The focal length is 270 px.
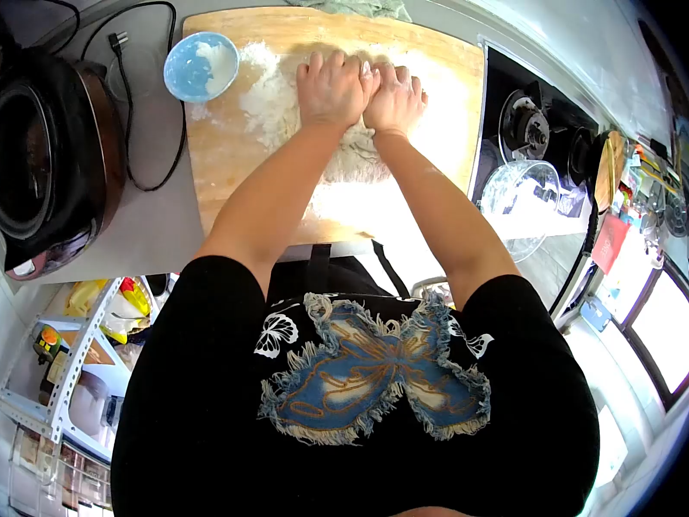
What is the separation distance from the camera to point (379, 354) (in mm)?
182

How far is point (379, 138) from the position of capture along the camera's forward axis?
1.230 ft

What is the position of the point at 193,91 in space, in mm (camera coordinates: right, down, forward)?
(-216, -251, 287)

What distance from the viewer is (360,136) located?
14.60 inches

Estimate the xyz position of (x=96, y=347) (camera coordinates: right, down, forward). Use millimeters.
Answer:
(-667, 251, 450)

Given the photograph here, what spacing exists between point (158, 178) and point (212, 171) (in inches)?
4.34

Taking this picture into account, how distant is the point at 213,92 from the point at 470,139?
505 mm

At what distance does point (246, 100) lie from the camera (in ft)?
1.124

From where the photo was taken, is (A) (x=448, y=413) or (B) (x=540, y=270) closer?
(A) (x=448, y=413)

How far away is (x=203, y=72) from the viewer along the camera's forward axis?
0.291 meters

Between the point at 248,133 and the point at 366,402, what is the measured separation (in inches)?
16.15

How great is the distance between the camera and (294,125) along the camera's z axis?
0.362 metres

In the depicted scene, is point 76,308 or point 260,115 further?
point 76,308

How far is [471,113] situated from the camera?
454 mm

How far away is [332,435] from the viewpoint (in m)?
0.133

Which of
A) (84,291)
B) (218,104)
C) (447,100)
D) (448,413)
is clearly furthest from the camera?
(84,291)

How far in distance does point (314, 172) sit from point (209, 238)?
15.9 centimetres

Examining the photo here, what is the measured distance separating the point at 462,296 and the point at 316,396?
214mm

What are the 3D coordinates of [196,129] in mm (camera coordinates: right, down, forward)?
(-234, -211, 343)

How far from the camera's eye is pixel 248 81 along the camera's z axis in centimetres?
32.6

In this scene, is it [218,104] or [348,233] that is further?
[348,233]

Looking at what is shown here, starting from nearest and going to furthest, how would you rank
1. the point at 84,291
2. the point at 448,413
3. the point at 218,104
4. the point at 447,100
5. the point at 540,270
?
the point at 448,413 < the point at 218,104 < the point at 447,100 < the point at 84,291 < the point at 540,270

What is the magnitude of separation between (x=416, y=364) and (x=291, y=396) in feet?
0.331
